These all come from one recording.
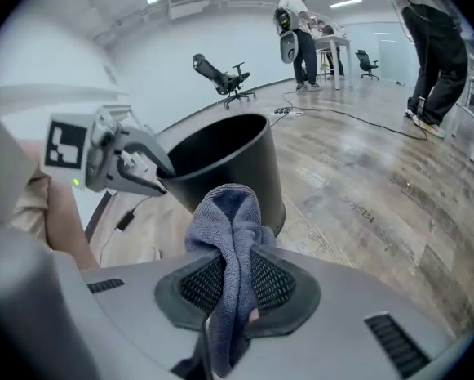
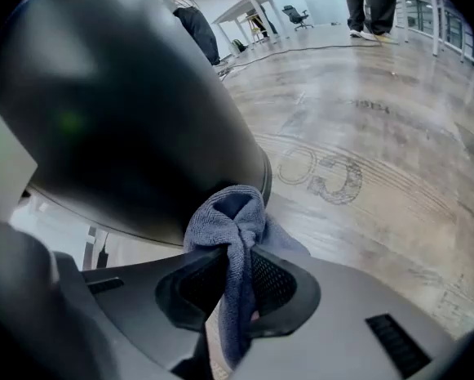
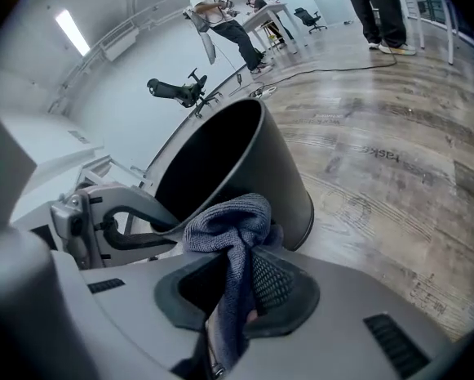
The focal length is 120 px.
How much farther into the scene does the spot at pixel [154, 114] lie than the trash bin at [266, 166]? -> 238.4 centimetres
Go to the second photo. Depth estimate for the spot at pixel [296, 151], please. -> 16.6 centimetres
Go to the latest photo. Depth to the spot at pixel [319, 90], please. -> 43.0 centimetres
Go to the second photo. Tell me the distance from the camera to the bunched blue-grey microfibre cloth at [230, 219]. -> 10.4 centimetres
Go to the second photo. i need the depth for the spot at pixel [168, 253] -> 21.0 centimetres
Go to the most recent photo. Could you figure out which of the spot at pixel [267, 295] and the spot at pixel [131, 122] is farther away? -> The spot at pixel [131, 122]
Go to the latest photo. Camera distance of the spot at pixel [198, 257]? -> 8.0 centimetres
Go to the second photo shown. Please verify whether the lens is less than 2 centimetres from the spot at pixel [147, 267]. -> No
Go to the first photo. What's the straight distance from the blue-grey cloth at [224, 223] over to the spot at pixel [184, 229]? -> 38.9 centimetres
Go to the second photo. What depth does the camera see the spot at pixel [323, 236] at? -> 10.8 centimetres
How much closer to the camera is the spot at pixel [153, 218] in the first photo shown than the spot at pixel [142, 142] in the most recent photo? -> 210.7 centimetres
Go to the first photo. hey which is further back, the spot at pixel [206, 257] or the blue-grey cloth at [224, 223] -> The blue-grey cloth at [224, 223]
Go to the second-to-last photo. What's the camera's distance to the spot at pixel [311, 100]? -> 19.5 centimetres
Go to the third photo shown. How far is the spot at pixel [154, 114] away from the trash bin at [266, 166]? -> 369.1 centimetres
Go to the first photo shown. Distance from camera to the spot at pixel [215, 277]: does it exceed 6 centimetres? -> Yes
